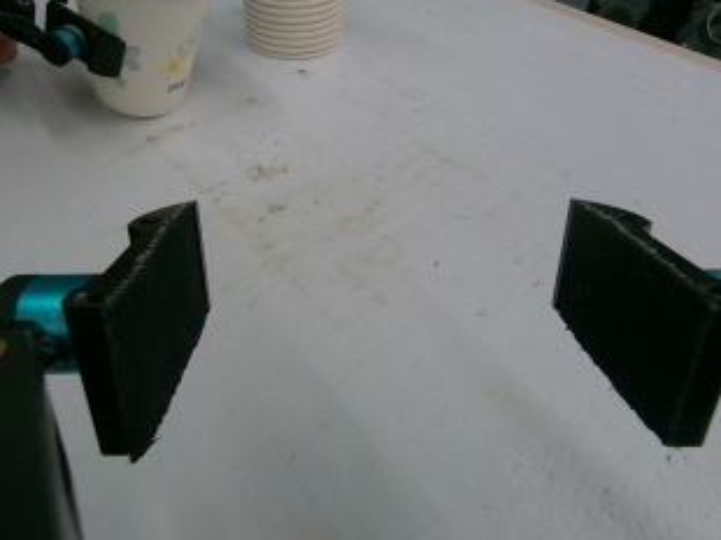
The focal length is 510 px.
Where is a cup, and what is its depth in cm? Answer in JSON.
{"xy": [291, 8], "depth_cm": 34.0}
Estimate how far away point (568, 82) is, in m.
0.348
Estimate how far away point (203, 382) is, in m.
0.185
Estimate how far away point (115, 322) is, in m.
0.073
